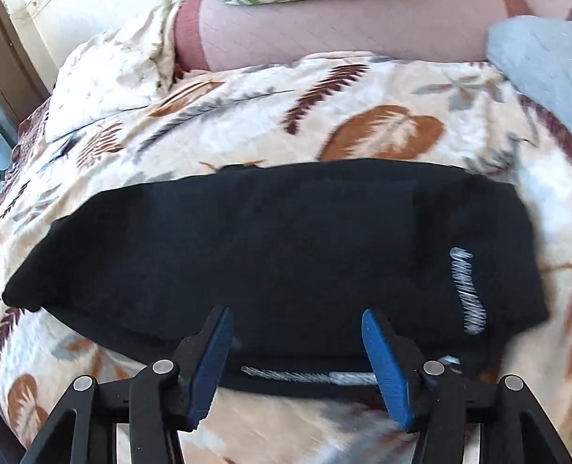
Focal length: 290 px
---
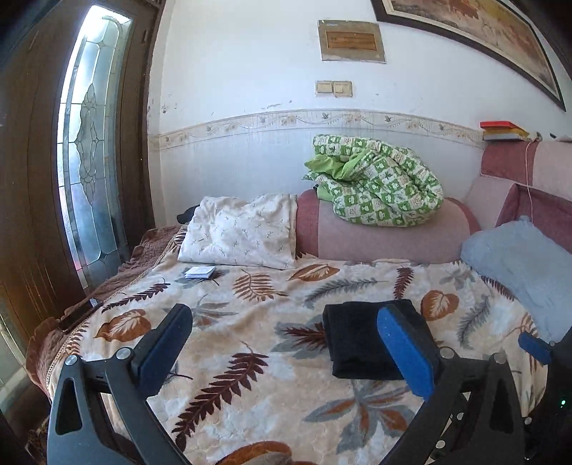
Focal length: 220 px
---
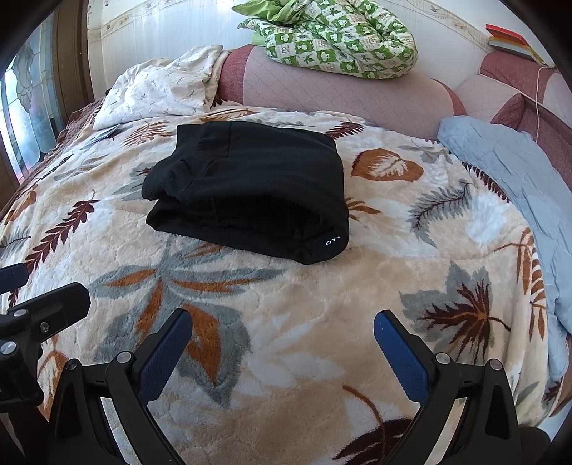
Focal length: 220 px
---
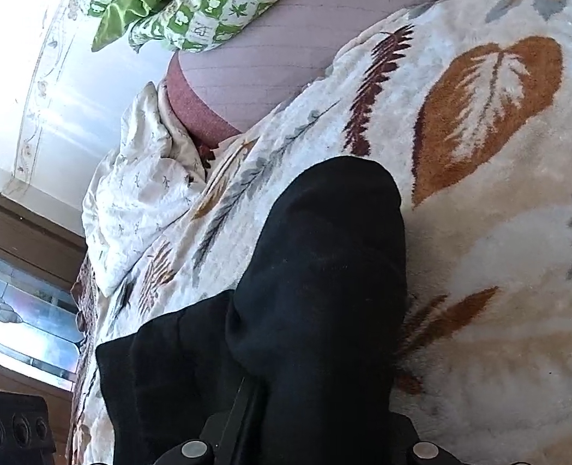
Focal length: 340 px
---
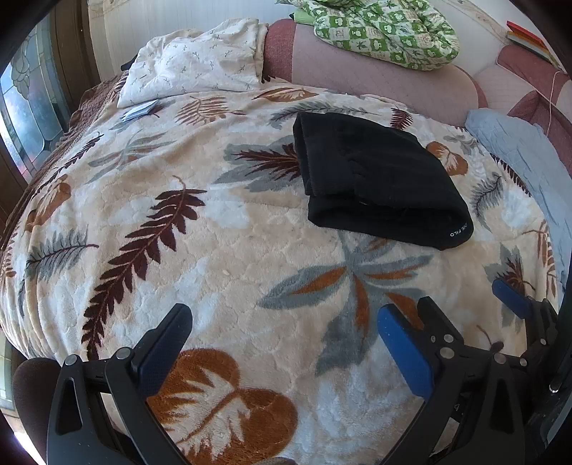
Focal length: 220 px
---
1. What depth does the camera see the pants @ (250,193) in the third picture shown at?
From the lens, the pants @ (250,193) in the third picture shown is about 13.3 cm away.
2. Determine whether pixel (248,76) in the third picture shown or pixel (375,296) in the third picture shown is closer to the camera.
Checking pixel (248,76) in the third picture shown against pixel (375,296) in the third picture shown, the one with less depth is pixel (375,296) in the third picture shown.
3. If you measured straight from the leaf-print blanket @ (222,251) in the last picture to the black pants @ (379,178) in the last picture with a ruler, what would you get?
The black pants @ (379,178) in the last picture lies at a distance from the leaf-print blanket @ (222,251) in the last picture of about 15.0 cm.
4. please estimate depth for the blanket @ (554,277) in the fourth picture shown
The estimated depth of the blanket @ (554,277) in the fourth picture shown from the camera is 10.2 cm.
